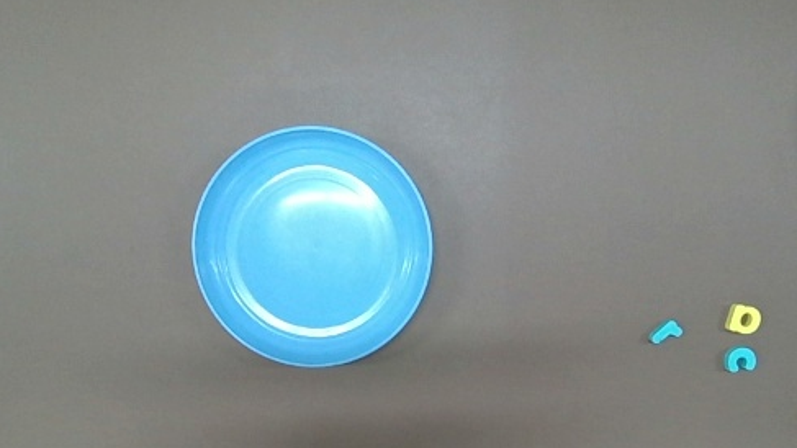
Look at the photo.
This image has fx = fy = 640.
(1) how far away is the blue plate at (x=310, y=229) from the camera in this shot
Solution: That's 53.8 centimeters.
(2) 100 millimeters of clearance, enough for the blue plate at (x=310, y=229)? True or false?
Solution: false
